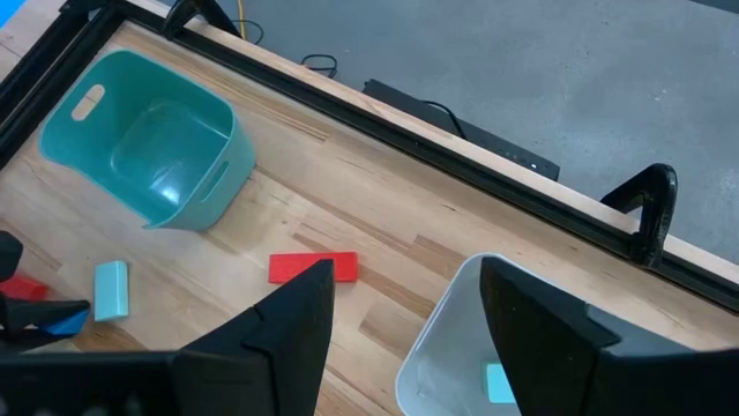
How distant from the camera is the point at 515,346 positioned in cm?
8.5

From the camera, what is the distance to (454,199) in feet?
1.29

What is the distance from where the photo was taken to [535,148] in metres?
1.28

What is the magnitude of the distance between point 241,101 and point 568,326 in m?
0.47

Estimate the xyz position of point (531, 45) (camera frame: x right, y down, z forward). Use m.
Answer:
(0.583, -0.614, 1.401)

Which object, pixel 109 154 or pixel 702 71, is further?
pixel 702 71

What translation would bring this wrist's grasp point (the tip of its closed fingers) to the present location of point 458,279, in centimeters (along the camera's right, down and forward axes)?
(5.7, 3.9, 19.8)

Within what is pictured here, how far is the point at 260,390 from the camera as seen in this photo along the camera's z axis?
54 millimetres

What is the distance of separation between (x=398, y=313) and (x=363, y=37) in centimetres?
140.2

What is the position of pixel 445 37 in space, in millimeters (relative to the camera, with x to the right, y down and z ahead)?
(268, -672, 1465)

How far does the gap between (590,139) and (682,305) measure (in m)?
1.08

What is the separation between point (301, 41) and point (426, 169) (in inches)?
54.22

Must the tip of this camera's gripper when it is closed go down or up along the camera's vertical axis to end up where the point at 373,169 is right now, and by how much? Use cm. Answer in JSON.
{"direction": "up", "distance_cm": 6.2}

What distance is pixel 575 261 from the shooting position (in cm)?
35.9

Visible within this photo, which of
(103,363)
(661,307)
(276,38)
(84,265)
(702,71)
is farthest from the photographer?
(276,38)

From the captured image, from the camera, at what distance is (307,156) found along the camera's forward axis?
432 millimetres

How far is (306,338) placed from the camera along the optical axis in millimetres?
76

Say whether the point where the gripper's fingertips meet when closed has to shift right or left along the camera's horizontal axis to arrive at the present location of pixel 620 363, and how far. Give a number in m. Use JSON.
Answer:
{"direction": "right", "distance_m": 0.025}

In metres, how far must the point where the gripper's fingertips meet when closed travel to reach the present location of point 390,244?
0.28

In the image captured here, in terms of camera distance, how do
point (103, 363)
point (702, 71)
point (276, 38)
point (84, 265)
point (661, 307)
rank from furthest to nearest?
point (276, 38) > point (702, 71) > point (84, 265) > point (661, 307) > point (103, 363)

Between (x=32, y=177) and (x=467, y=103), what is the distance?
122.8cm

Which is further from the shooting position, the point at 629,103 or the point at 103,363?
the point at 629,103

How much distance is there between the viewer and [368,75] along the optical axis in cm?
146.2

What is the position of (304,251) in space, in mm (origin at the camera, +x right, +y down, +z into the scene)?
(-78, 45, 401)

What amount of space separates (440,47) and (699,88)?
89.8cm

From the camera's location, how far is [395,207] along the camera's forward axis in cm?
40.0
